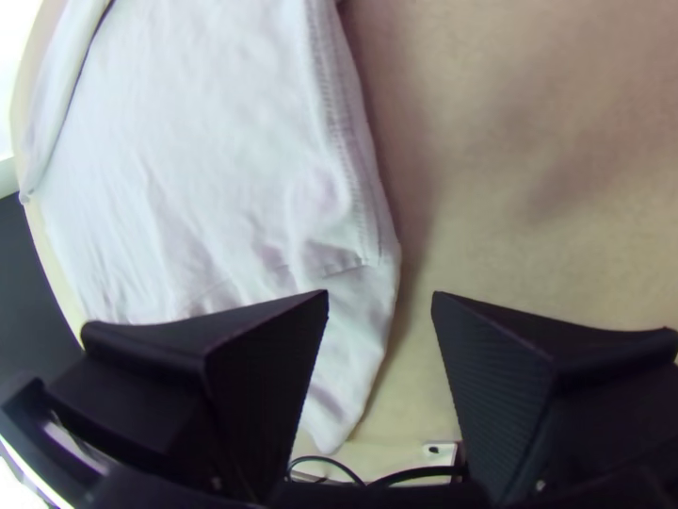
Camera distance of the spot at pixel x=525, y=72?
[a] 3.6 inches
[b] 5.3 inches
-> [a] 3.6 inches
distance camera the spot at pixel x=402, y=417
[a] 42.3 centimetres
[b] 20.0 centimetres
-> [b] 20.0 centimetres
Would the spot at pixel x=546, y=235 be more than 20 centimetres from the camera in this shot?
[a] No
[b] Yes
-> [a] No
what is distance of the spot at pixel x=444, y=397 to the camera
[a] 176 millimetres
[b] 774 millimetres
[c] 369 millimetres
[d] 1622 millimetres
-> [a] 176 millimetres
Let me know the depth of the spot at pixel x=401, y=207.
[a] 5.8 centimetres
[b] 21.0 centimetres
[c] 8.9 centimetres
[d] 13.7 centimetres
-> [d] 13.7 centimetres
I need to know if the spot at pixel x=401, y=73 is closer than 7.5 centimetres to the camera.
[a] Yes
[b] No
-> [b] No
